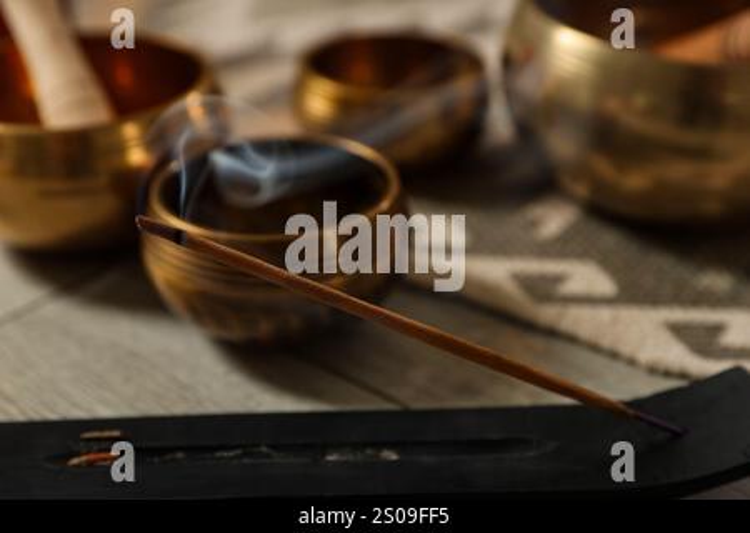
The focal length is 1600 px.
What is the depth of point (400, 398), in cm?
60.0
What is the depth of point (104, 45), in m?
0.720
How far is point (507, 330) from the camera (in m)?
0.643
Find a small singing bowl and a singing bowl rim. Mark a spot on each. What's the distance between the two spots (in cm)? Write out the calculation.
Small singing bowl: at (265, 239), depth ≈ 56.5 cm
Singing bowl rim: at (280, 237), depth ≈ 56.5 cm
Gap across the image ≈ 0.5 cm
Depth gap = 56.5 − 56.5 = 0.0 cm
Distance = √(gap across the image² + depth gap²) = √(0.5² + 0.0²) = 0.5 cm
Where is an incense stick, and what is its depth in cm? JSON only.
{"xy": [395, 322], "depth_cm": 50.8}
